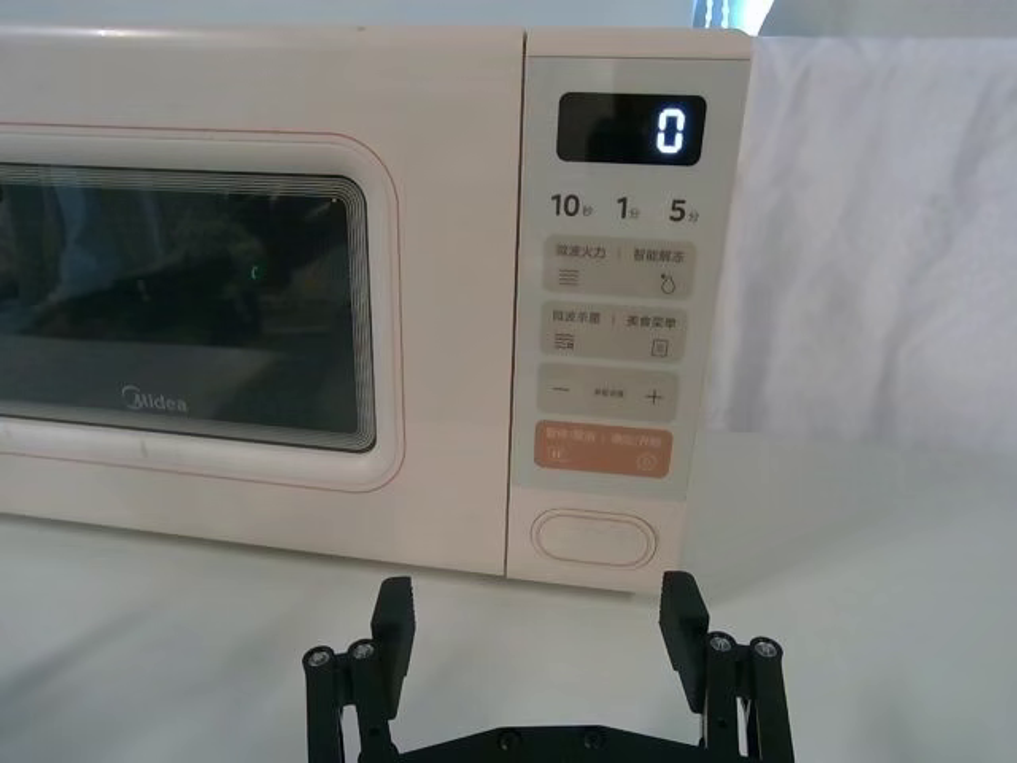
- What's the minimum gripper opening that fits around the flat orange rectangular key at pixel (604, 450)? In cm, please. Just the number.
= 2.2
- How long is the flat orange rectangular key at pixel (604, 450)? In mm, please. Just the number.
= 58
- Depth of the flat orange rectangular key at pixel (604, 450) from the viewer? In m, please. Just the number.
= 0.273
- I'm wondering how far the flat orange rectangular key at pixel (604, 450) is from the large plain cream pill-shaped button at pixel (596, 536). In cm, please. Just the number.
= 4.4
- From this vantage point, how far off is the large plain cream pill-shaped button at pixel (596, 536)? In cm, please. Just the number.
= 28.9
